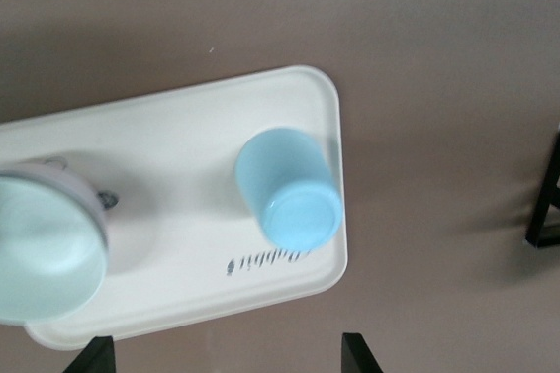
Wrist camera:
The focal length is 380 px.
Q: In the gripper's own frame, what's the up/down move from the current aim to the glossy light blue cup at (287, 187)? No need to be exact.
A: 6 cm up.
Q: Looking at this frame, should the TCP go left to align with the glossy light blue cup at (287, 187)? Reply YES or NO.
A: NO.
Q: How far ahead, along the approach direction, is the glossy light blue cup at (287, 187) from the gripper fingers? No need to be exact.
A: 9 cm.
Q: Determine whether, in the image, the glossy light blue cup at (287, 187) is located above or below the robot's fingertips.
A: Above.
